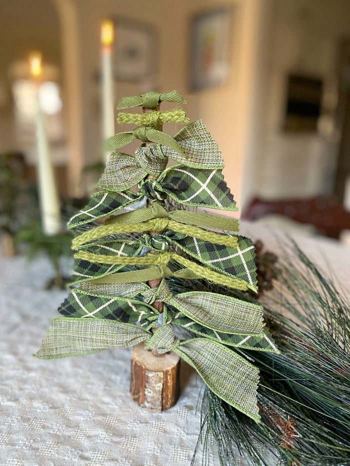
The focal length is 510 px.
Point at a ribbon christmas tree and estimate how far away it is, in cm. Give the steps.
Location: (161, 255)
Opposite edges: (134, 98), (221, 398)
Size in the image = √((221 − 134)² + (398 − 98)²) = 312 px
Actual size ≈ 26.6 cm
Distance = focal length × actual size / size in the image = 510 × 26.6 / 312 = 43.5 cm
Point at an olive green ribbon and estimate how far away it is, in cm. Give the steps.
Location: (193, 351)
Opposite edges: (51, 325), (257, 379)
Size in the image = √((257 − 51)² + (379 − 325)²) = 213 px
Actual size ≈ 19.2 cm
Distance = focal length × actual size / size in the image = 510 × 19.2 / 213 = 46.0 cm
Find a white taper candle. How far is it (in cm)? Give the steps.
Location: (107, 83)
Opposite edges: (106, 163), (107, 20)
Size in the image = √((107 − 106)² + (163 − 20)²) = 143 px
Actual size ≈ 20.1 cm
Distance = focal length × actual size / size in the image = 510 × 20.1 / 143 = 71.7 cm
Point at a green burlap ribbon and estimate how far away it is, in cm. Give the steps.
Location: (192, 350)
Opposite edges: (60, 310), (276, 350)
Size in the image = √((276 − 60)² + (350 − 310)²) = 220 px
Actual size ≈ 19.6 cm
Distance = focal length × actual size / size in the image = 510 × 19.6 / 220 = 45.4 cm
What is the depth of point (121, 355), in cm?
54.7
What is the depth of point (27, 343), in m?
0.565
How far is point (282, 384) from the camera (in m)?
0.453
